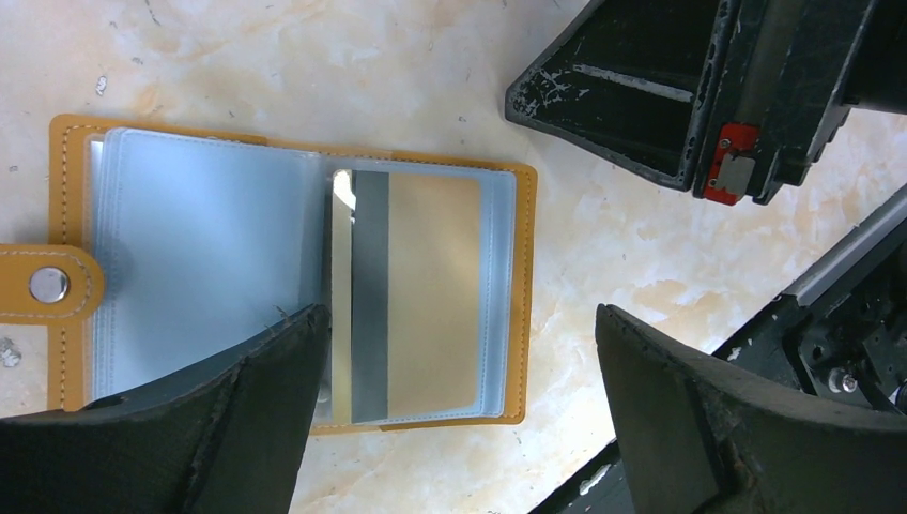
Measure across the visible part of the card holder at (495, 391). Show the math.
Physical size: about 14.7 cm
Edges: (101, 264), (528, 307)
Size in pixels = sqrt((528 - 101)^2 + (307 - 264)^2) = 429 px
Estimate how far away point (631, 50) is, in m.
0.133
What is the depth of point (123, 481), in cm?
6.0
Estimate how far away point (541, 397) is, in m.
0.197
